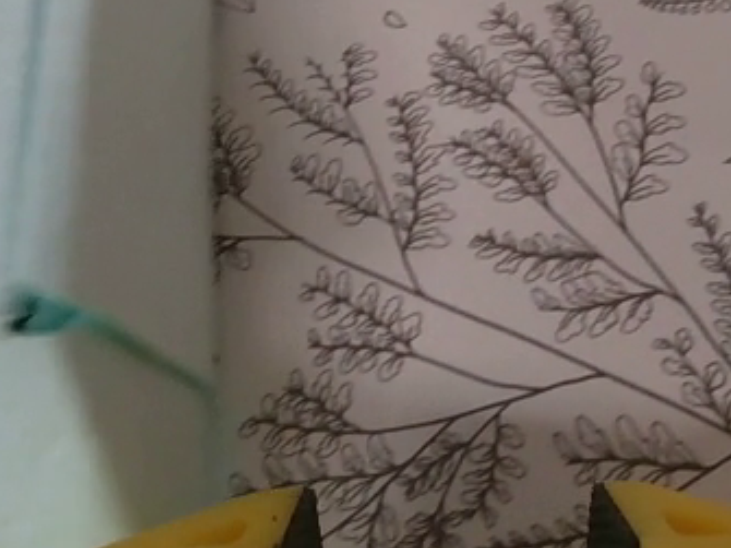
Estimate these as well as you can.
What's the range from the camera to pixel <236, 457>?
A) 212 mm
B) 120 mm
B

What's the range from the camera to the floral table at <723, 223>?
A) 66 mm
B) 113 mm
B

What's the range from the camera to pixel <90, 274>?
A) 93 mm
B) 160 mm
A

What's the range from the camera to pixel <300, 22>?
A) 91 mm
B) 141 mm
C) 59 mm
B

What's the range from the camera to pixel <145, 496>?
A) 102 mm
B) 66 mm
A

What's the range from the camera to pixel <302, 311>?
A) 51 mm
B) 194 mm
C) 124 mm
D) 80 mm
C

